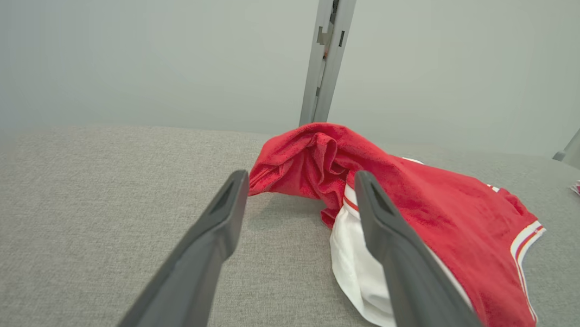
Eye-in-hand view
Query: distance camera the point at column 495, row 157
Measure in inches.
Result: 18.8 in.
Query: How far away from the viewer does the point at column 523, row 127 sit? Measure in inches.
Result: 33.1 in.
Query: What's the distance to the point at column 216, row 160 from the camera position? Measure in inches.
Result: 13.0 in.
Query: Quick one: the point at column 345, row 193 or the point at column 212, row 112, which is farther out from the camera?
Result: The point at column 212, row 112.
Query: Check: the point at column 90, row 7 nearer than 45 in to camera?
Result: Yes.
